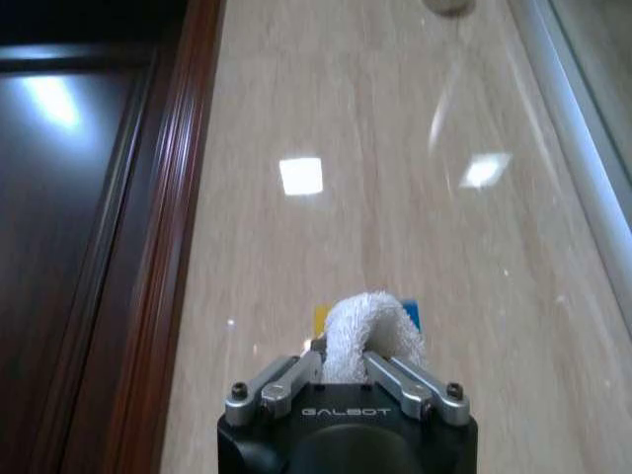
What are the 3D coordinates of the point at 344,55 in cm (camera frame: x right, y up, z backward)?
(4.0, 22.2, -50.2)

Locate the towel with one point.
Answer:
[371, 330]

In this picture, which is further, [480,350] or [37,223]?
[37,223]

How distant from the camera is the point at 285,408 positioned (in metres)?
0.125

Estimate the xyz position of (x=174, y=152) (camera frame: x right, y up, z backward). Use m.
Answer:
(-0.198, 0.094, -0.437)

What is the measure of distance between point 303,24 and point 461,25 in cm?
25.8

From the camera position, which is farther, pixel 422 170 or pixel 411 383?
pixel 422 170

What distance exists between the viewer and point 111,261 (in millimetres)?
511

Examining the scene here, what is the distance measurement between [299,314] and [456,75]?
355 mm

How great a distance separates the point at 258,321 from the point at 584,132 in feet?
1.445

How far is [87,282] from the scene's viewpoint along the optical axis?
501 millimetres

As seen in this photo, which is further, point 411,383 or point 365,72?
point 365,72

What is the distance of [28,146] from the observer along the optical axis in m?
0.597

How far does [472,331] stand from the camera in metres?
0.349

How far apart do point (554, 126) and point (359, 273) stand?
31.2 cm

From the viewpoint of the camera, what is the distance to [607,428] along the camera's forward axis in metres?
0.310

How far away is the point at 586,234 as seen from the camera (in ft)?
1.222

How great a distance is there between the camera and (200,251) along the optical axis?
0.398 metres
